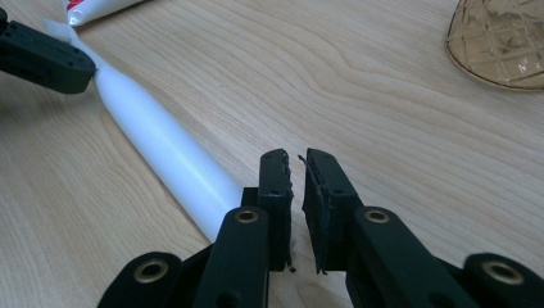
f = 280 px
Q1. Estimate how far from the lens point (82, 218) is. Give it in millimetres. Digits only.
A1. 138

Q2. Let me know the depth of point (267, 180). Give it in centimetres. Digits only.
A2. 8.1

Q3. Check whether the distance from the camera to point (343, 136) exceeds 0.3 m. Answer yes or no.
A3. no

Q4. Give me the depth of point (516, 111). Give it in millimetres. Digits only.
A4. 146

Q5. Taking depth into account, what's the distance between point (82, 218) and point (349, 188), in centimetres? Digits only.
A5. 13.3

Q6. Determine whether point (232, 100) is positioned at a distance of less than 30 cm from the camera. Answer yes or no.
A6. yes

